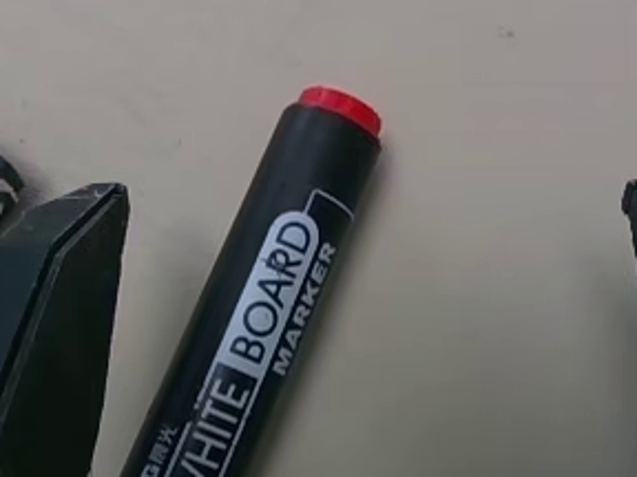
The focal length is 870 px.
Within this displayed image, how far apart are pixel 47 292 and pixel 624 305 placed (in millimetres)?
104

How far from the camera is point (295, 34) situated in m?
0.159

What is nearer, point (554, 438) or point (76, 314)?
point (76, 314)

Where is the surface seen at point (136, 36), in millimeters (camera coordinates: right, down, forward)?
(-33, -37, 155)

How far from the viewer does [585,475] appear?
148mm

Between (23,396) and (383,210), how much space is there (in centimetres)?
8.3

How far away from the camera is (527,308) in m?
0.153

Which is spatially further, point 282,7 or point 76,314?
point 282,7

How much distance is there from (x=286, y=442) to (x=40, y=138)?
6.6 cm

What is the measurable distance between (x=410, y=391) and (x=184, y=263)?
4.3 centimetres

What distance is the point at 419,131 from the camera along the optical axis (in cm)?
15.8

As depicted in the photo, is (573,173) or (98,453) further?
(573,173)

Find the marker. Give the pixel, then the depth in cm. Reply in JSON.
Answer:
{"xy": [255, 321], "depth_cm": 13.2}

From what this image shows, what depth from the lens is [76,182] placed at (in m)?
0.148

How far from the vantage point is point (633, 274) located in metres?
0.157

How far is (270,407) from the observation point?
0.133 meters

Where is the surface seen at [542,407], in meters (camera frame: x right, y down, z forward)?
(0.037, 0.028, 0.149)

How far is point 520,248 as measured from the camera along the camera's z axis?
0.155 metres
